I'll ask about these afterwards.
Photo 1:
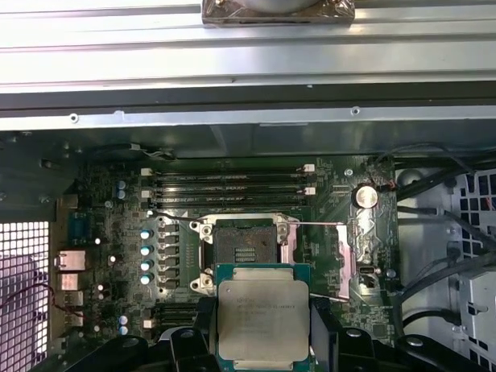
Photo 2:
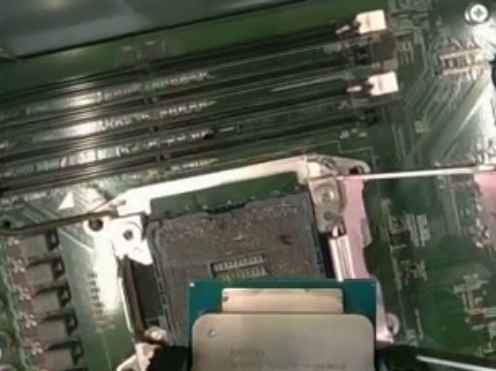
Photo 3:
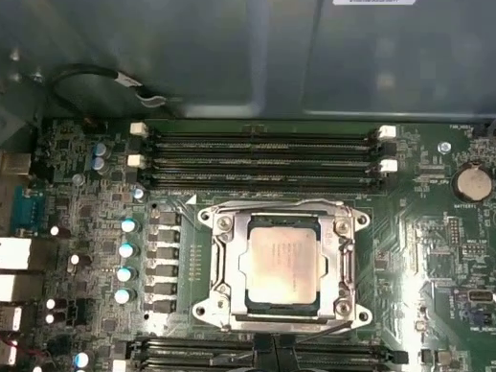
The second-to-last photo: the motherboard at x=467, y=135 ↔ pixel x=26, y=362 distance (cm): 17.8
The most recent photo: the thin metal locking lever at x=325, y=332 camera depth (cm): 21.1
